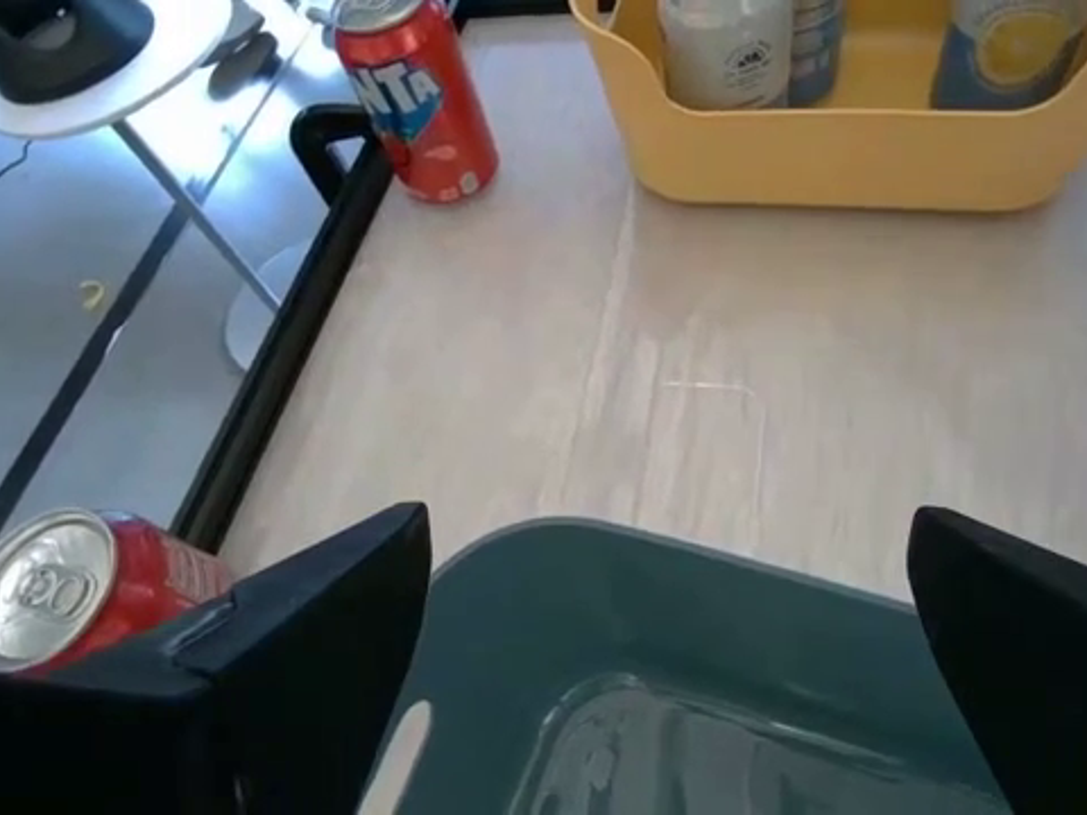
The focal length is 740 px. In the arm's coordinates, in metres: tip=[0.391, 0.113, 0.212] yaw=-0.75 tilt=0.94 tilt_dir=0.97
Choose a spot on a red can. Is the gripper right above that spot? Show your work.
Red can: pixel (66, 592)
Spot straight below the gripper: (719, 759)
Offset right in the picture ≈ -0.203 m
Offset up in the picture ≈ 0.038 m
Picture right, in the arm's axes = (cos(yaw), sin(yaw)) = (cos(-0.75), sin(-0.75)) = (0.732, -0.682)
Picture up, in the arm's axes = (-sin(yaw), cos(yaw)) = (0.682, 0.732)
Move = offset right × picture right + offset up × picture up = -0.203 × (0.732, -0.682) + 0.038 × (0.682, 0.732) = (-0.123, 0.166) m
New position = tip + move = (0.391, 0.113) + (-0.123, 0.166) = (0.268, 0.279) m
Distance to move = √((-0.123)² + 0.166²) = 0.207 m
Lined up (within 0.02 m)? 0.207 ≥ 0.02, so no
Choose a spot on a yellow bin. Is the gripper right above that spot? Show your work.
Yellow bin: pixel (870, 148)
Spot straight below the gripper: (719, 759)
Offset right in the picture ≈ 0.104 m
Offset up in the picture ≈ 0.266 m
Picture right, in the arm's axes = (cos(yaw), sin(yaw)) = (cos(-0.75), sin(-0.75)) = (0.732, -0.682)
Picture up, in the arm's axes = (-sin(yaw), cos(yaw)) = (0.682, 0.732)
Move = offset right × picture right + offset up × picture up = 0.104 × (0.732, -0.682) + 0.266 × (0.682, 0.732) = (0.258, 0.124) m
New position = tip + move = (0.391, 0.113) + (0.258, 0.124) = (0.649, 0.237) m
Distance to move = √(0.258² + 0.124²) = 0.286 m
Lined up (within 0.02 m)? 0.286 ≥ 0.02, so no
